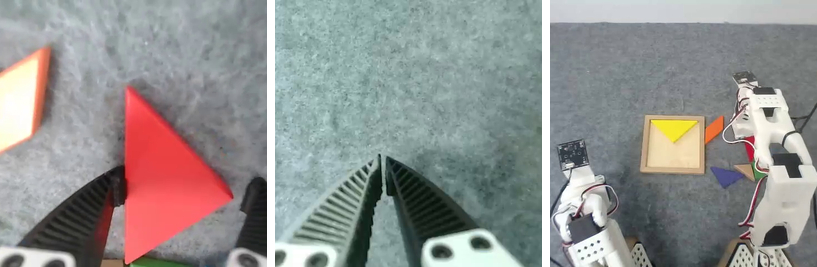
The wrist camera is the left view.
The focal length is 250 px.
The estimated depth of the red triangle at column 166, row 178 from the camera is 11.0 centimetres.
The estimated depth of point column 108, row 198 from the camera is 10.5 centimetres.
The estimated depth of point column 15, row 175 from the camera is 12.3 centimetres.
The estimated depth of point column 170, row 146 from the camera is 10.3 centimetres.
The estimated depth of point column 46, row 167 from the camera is 12.0 centimetres.
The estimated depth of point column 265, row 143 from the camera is 10.6 centimetres.
